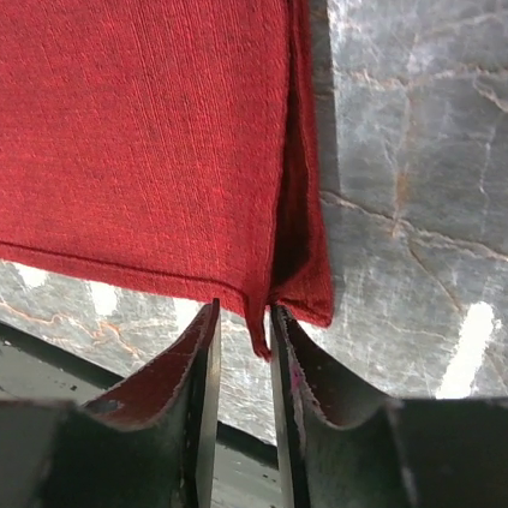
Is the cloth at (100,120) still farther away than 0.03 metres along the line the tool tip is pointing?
yes
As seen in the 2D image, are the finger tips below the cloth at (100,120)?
yes
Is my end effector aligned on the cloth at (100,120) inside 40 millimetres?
no
